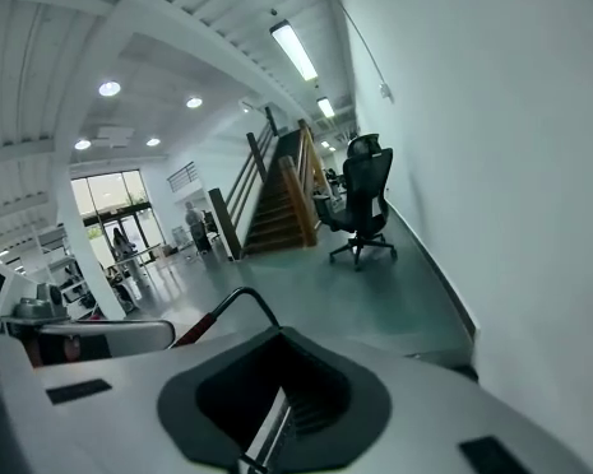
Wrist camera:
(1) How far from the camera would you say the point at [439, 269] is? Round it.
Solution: Roughly 117 centimetres.
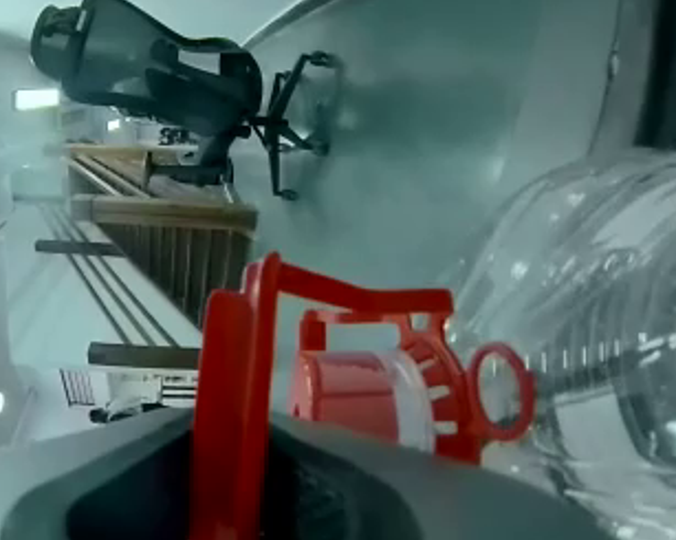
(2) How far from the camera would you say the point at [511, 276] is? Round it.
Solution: Roughly 60 centimetres.
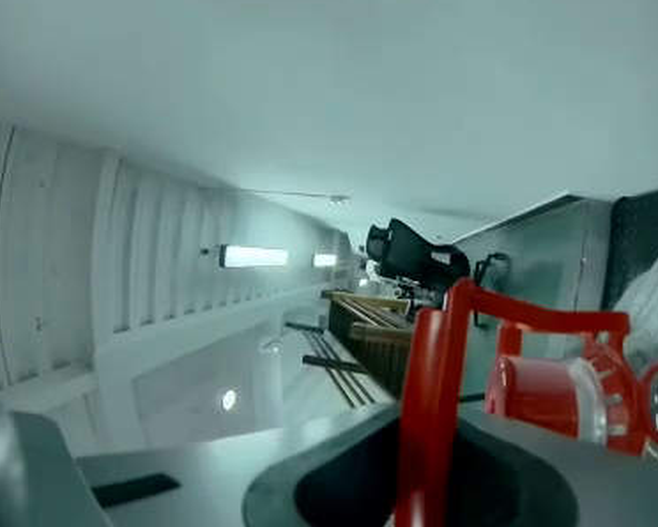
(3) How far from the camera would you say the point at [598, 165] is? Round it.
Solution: Roughly 54 centimetres.
